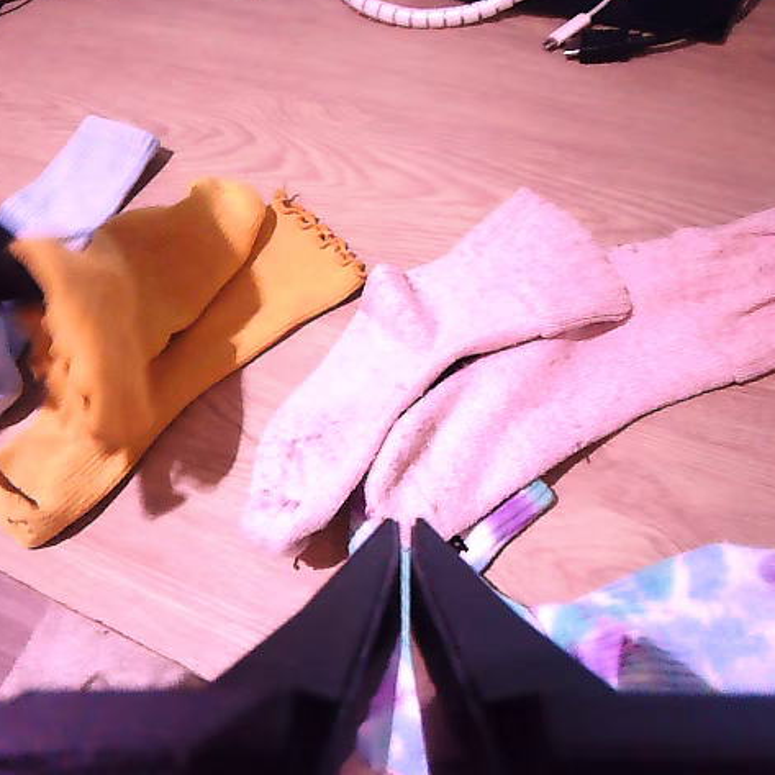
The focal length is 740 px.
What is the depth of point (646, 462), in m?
0.325
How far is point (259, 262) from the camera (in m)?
0.409
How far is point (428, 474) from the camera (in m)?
0.307
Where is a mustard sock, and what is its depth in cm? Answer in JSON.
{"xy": [45, 480], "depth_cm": 33.7}
